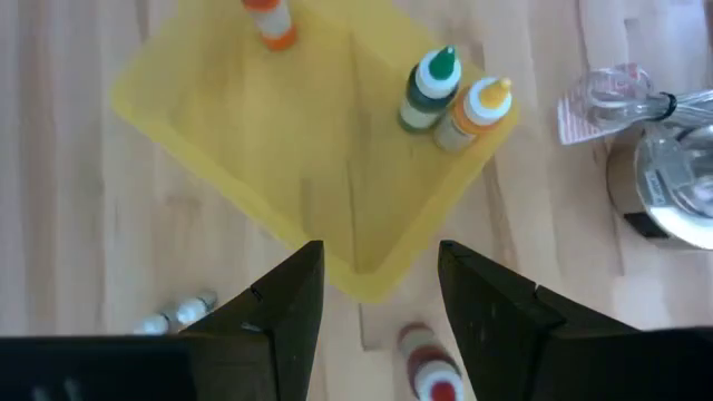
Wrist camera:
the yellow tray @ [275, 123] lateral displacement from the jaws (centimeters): left 8.2
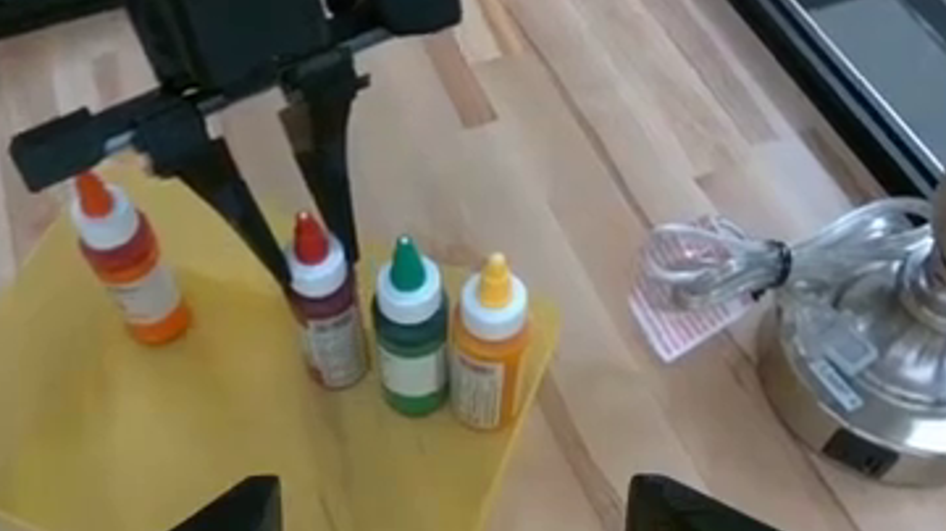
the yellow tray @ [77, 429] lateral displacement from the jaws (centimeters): left 17.3
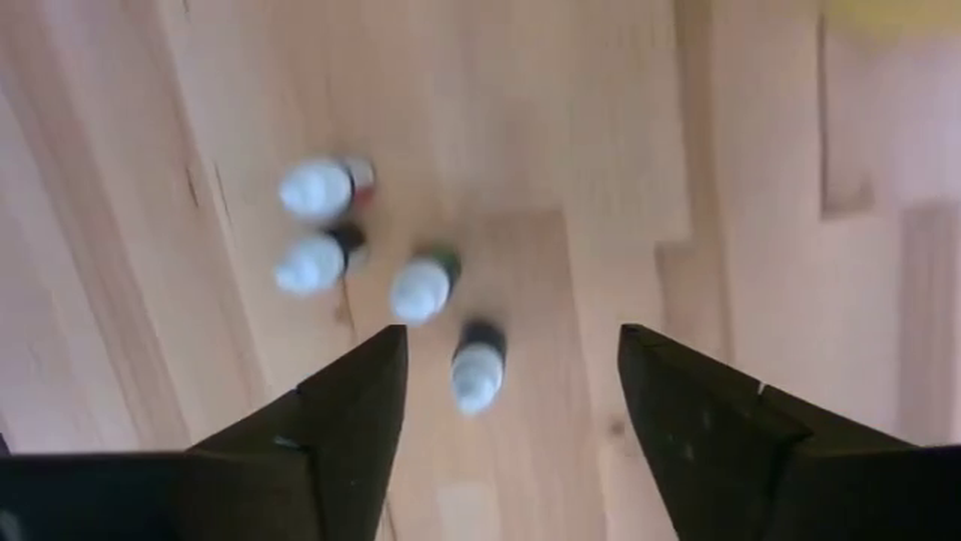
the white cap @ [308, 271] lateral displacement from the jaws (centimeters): left 6.2
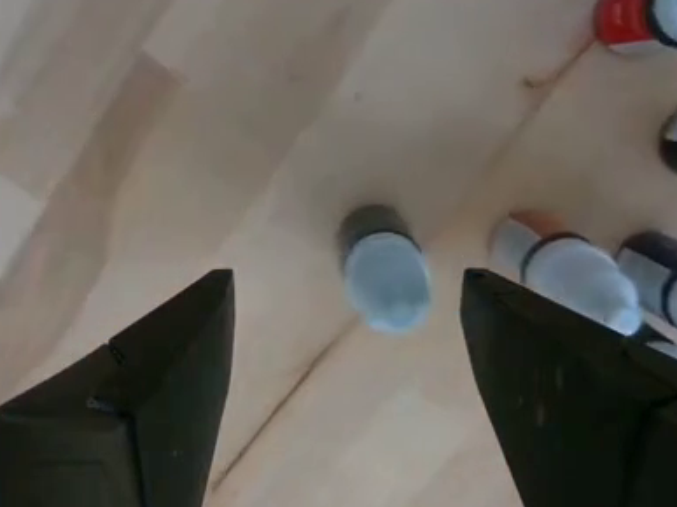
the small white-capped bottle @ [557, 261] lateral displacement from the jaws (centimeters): right 4.3
